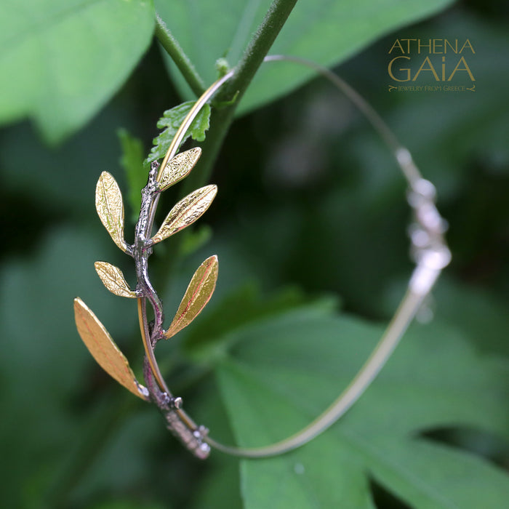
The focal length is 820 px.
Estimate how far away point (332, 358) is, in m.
0.178
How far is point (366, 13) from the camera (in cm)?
15.3
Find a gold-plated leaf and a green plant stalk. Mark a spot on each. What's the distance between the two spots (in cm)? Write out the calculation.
Gold-plated leaf: at (105, 349), depth ≈ 12.5 cm
Green plant stalk: at (179, 57), depth ≈ 11.8 cm
Offset across the image ≈ 4.5 cm
Depth offset = 12.5 − 11.8 = 0.7 cm
Distance = √(offset across the image² + depth offset²) = √(4.5² + 0.7²) = 4.6 cm
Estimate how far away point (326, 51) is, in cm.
15.1
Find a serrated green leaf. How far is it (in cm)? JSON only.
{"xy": [133, 169], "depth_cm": 12.9}
